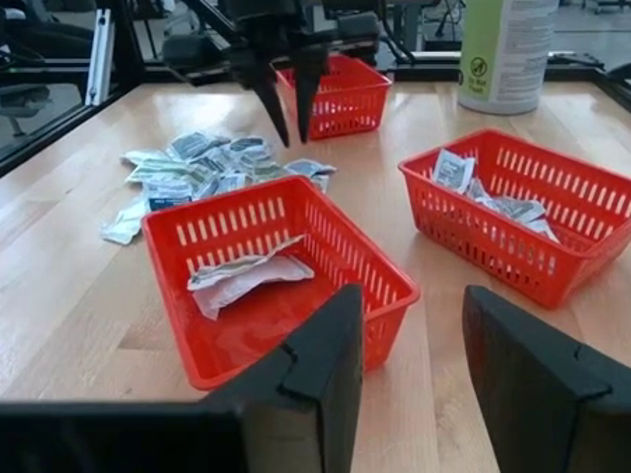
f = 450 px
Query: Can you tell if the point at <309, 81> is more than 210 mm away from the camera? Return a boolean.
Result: True
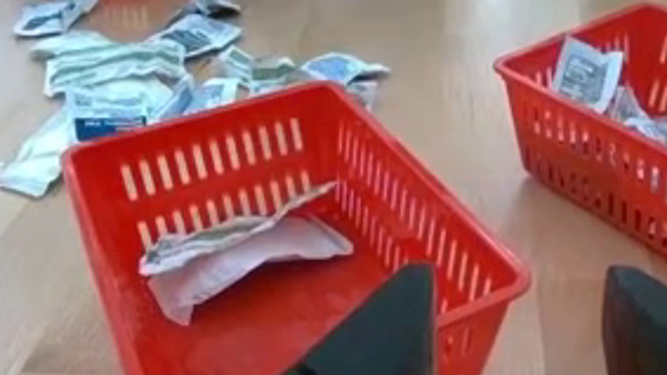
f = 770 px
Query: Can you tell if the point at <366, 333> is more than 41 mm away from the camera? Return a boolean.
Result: True
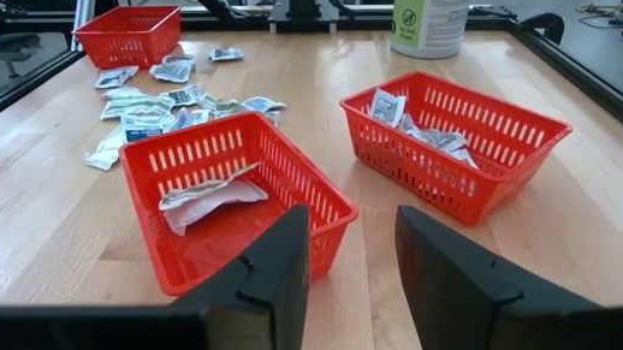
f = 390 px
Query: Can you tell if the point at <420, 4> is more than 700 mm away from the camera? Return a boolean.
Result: False
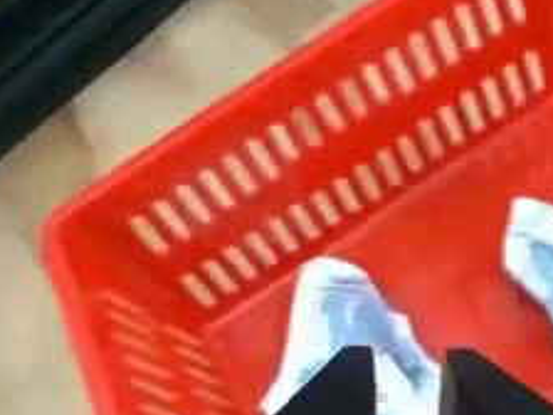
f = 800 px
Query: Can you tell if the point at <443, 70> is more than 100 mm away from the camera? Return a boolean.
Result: True
